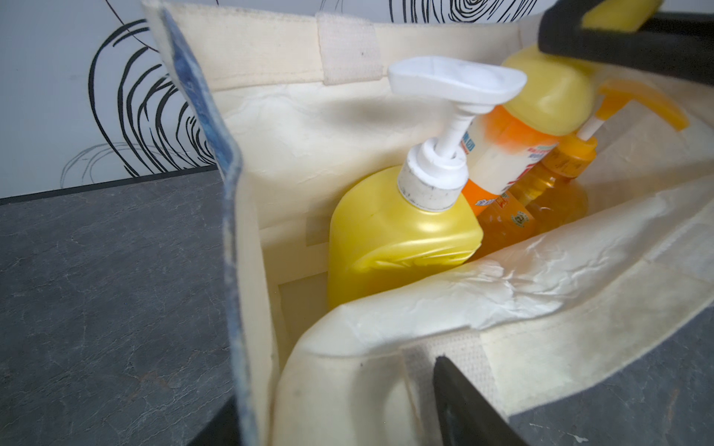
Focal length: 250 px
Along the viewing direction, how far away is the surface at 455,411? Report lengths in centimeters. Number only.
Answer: 7.4
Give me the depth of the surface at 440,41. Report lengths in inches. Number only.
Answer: 6.7
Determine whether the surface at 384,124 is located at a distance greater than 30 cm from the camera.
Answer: Nope
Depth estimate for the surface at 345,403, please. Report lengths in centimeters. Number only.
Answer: 8.1
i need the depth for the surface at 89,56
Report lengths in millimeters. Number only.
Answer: 317
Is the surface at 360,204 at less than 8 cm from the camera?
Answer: Nope
